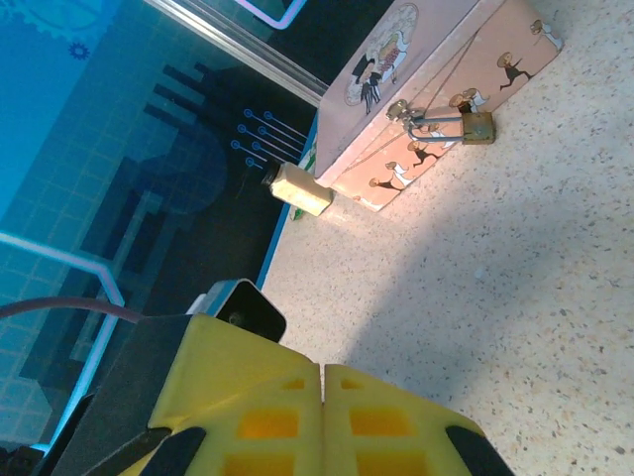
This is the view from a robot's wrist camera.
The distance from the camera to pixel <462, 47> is 30.8cm.
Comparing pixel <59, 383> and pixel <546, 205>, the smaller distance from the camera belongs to pixel <546, 205>.
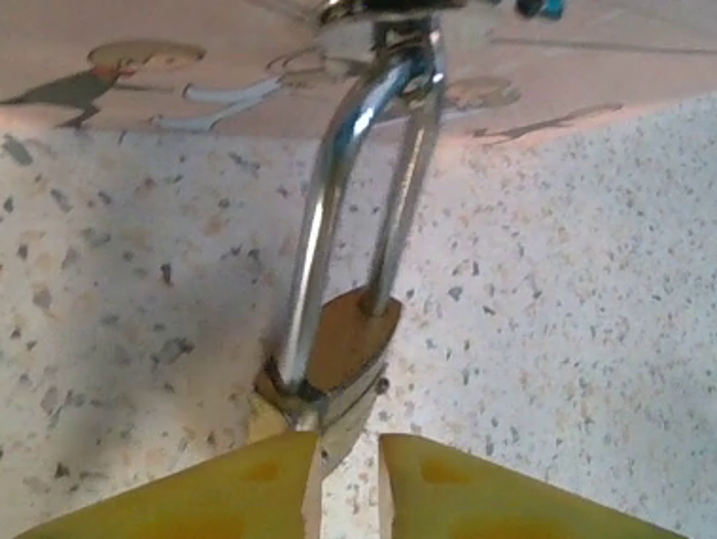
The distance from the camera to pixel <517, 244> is 18.6cm.
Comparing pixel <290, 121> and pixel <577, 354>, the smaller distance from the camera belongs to pixel <290, 121>.
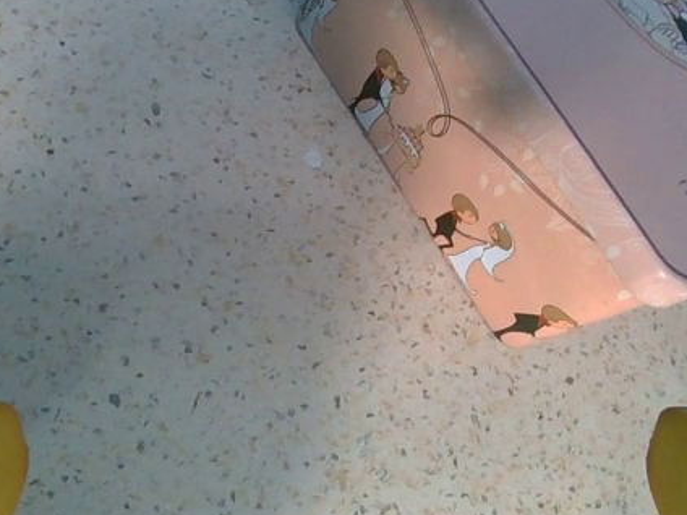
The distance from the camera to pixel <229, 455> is 20.0cm.
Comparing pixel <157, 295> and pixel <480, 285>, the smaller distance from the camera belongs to pixel <157, 295>.
